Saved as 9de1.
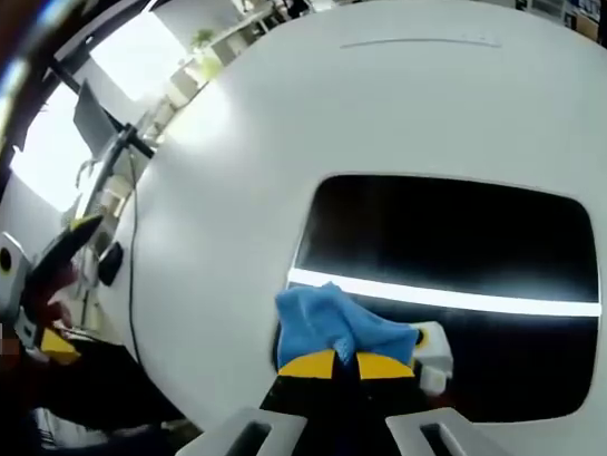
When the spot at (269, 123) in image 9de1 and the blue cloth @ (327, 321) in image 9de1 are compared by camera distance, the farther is the spot at (269, 123) in image 9de1.
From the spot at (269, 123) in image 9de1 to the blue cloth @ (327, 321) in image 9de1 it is twenty-six centimetres.
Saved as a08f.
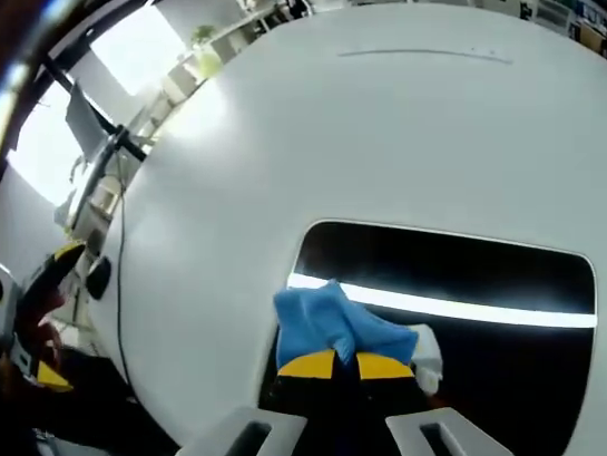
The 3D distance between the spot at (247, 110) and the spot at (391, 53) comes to twenty-four centimetres.
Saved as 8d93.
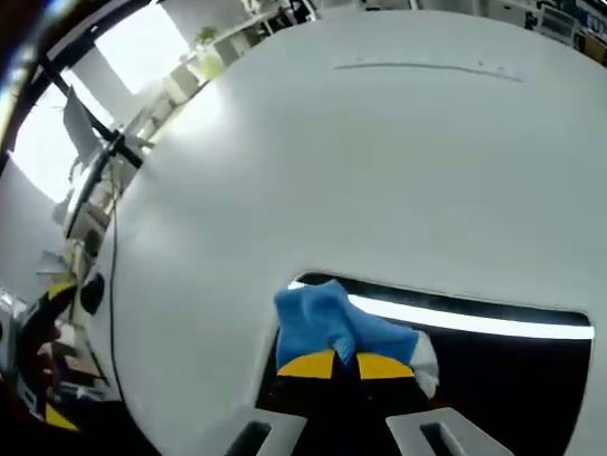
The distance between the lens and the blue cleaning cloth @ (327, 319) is eleven centimetres.
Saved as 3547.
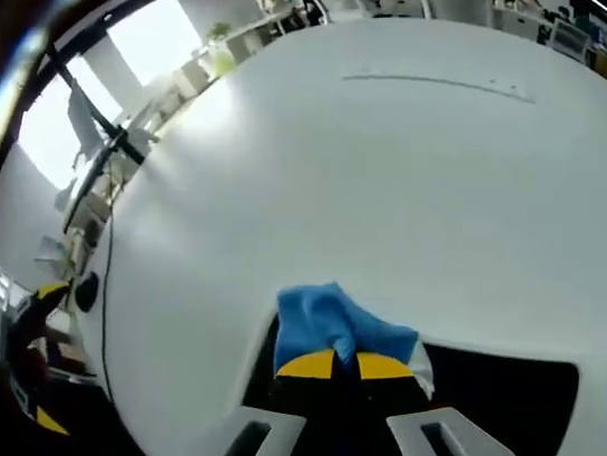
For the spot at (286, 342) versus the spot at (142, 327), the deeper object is the spot at (142, 327).
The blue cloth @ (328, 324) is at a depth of eleven centimetres.
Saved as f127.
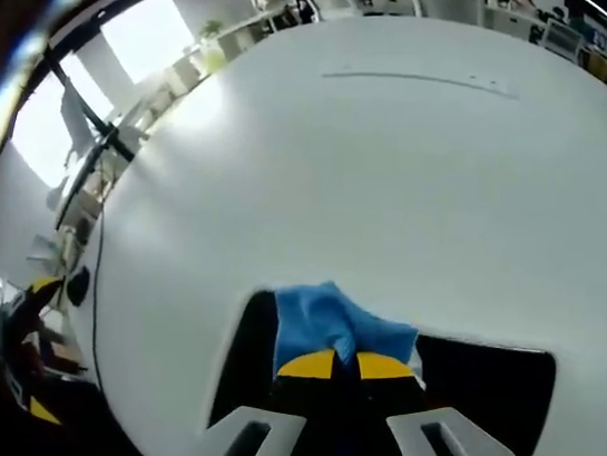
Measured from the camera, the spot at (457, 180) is sixteen centimetres away.
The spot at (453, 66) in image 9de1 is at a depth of twenty-one centimetres.
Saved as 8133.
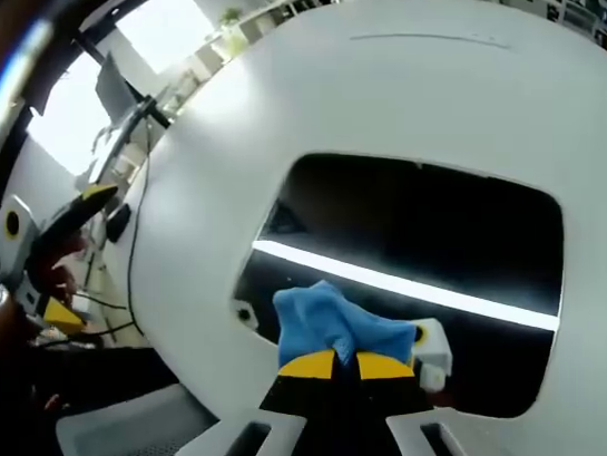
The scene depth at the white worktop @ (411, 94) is twenty centimetres.
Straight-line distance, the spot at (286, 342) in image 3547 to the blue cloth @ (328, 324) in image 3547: three centimetres.
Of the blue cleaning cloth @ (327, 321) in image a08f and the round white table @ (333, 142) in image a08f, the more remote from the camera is the round white table.
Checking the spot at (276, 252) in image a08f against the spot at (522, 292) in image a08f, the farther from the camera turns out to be the spot at (276, 252) in image a08f.
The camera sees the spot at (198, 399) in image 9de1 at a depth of sixteen centimetres.
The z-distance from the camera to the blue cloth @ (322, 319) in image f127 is eleven centimetres.
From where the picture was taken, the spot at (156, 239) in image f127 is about twenty-five centimetres away.
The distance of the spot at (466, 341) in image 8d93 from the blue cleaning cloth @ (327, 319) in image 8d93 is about eight centimetres.
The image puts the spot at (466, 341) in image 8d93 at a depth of ten centimetres.
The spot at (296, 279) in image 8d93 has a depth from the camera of sixteen centimetres.
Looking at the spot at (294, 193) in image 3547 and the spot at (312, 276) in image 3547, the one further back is the spot at (294, 193) in image 3547.
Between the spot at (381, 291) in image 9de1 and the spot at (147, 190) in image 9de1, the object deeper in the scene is the spot at (147, 190) in image 9de1.
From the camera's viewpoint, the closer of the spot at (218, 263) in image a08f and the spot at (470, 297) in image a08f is the spot at (470, 297) in image a08f.
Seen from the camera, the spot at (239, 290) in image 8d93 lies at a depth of eighteen centimetres.
